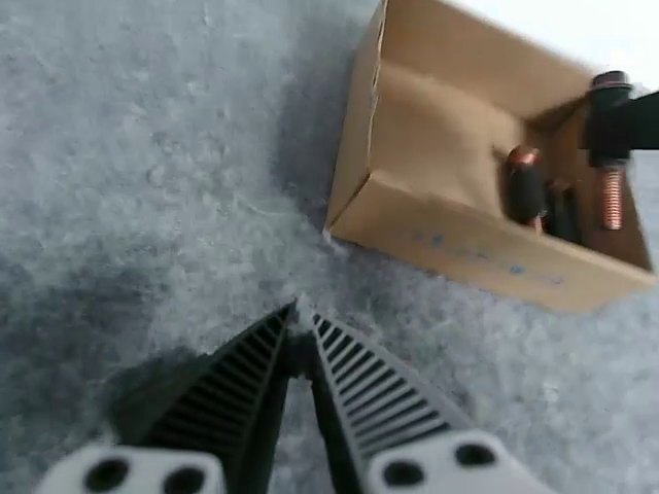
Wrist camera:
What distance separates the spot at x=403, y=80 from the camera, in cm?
29.8
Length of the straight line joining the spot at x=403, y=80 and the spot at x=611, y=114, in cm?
12.7
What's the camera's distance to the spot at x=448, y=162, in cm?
27.7
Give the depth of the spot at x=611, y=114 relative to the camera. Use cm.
21.0
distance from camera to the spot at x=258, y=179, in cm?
22.3
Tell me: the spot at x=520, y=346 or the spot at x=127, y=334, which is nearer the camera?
spot at x=127, y=334
